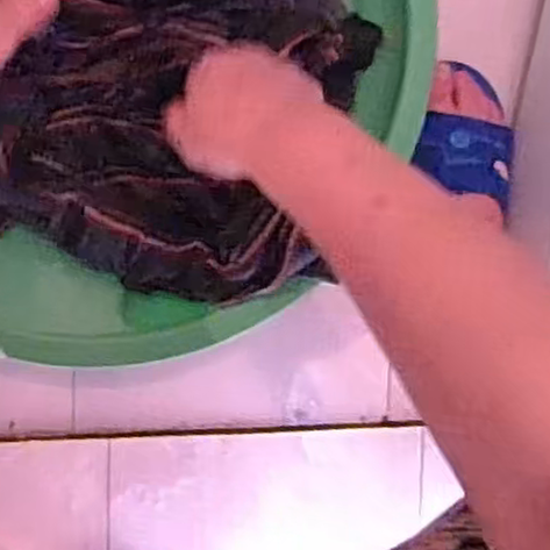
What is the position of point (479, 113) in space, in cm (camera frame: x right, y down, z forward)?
(18.6, -14.9, 75.2)

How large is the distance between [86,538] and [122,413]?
119 mm

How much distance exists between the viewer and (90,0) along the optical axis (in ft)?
1.871

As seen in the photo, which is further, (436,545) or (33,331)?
(33,331)

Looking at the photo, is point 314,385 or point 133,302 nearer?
point 133,302

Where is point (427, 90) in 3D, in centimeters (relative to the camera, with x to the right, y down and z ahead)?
(11.4, -13.9, 60.8)

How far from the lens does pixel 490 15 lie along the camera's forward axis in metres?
0.796

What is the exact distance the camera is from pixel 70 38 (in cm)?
57.1

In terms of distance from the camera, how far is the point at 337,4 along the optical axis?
0.630 metres

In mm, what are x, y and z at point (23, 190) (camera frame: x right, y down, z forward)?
(-171, -57, 528)

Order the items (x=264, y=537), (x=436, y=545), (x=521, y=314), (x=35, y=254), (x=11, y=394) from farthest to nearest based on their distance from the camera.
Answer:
(x=264, y=537) → (x=11, y=394) → (x=35, y=254) → (x=436, y=545) → (x=521, y=314)

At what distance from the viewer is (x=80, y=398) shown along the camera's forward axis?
74.0 cm

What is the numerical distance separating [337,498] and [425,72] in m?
0.431

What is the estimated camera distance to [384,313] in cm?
38.6

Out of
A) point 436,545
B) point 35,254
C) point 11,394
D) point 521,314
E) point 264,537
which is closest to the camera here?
point 521,314

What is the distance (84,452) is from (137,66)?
366 millimetres

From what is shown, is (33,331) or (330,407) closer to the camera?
(33,331)

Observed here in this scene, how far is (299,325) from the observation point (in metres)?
0.759

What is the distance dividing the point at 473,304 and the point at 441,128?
16.19 inches

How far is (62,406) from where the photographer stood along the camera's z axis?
736 millimetres

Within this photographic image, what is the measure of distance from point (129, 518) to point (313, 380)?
0.704 ft

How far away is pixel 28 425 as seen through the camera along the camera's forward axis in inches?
28.84

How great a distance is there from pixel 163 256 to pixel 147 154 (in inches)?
3.26
